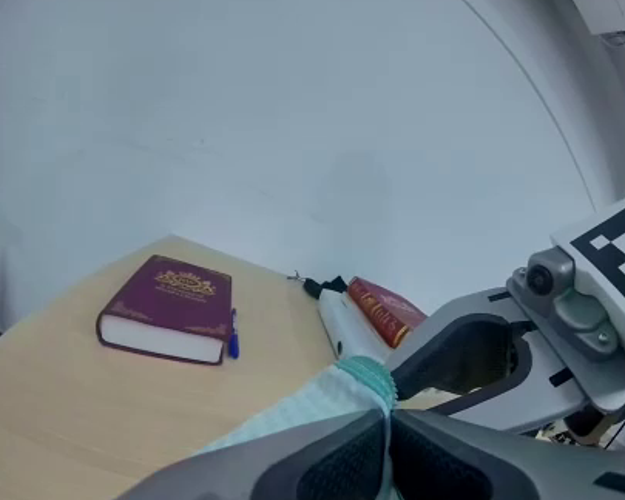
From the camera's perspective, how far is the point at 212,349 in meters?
0.279

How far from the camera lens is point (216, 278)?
1.445 feet

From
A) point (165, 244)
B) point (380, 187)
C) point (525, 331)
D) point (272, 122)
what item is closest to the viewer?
point (525, 331)

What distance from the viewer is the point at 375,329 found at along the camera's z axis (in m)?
0.397

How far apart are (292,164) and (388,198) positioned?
1.107 feet

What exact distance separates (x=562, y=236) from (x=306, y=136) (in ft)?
2.414

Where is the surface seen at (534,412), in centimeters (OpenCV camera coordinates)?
(9.2, 6.8, 5.4)

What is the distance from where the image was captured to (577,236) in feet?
0.255

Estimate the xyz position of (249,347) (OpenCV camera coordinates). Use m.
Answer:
(-0.104, 0.147, 0.351)

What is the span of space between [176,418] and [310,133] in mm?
750

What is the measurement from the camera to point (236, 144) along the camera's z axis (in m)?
0.702

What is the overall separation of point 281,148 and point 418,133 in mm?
472

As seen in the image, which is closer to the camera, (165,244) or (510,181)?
(165,244)

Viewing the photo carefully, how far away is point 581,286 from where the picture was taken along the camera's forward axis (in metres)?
0.068

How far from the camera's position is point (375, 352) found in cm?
33.4

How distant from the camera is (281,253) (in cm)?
79.1

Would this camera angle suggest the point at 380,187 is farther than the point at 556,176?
No
